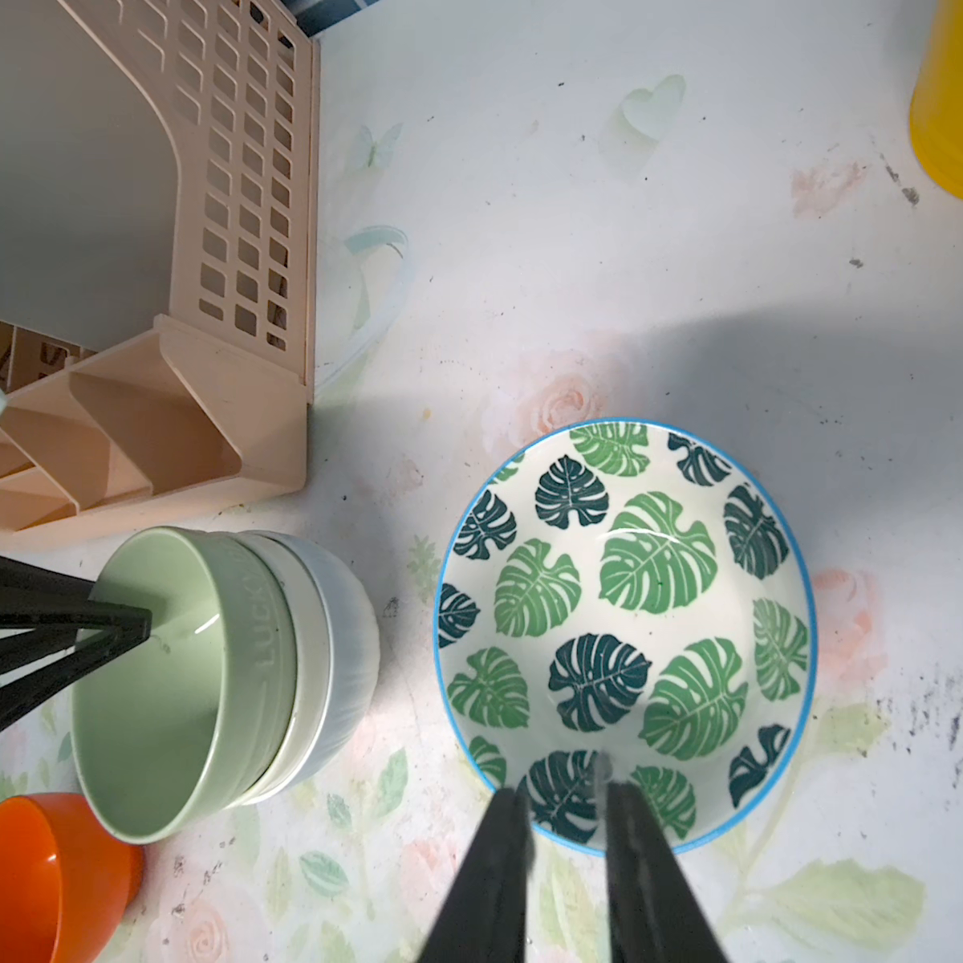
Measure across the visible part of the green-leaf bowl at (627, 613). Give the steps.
Physical span ≈ 12.2 cm
Edges: (434, 639), (814, 632)
Apparent span = √((814 - 434)² + (639 - 632)²) = 380 px
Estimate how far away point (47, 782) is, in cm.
41.9
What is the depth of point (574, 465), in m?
0.198
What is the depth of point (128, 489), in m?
0.398
